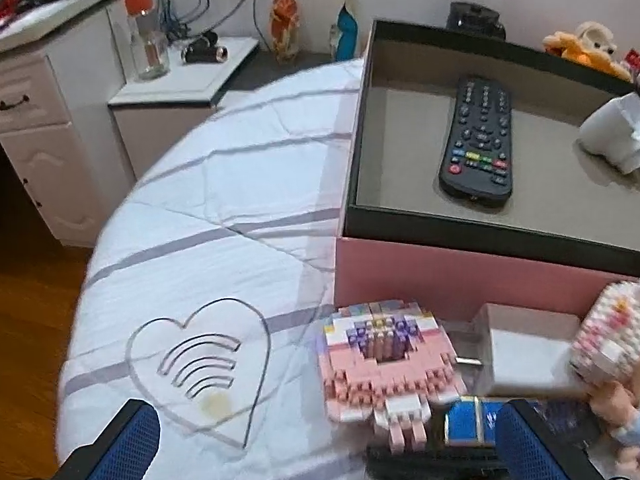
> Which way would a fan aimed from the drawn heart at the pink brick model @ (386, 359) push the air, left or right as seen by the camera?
Right
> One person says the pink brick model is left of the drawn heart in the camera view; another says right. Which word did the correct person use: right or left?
Right
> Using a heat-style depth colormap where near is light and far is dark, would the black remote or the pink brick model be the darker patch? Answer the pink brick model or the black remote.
The black remote
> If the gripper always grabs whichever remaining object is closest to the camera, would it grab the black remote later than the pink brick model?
Yes
